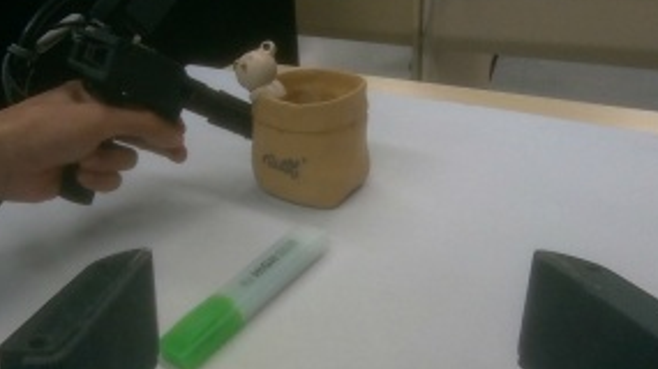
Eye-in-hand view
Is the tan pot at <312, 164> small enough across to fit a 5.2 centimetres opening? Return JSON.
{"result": false}
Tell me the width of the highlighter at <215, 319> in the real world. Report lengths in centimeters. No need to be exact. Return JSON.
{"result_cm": 2}
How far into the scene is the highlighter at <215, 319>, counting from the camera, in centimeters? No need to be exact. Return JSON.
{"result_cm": 25}
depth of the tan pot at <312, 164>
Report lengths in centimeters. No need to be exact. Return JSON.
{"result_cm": 33}
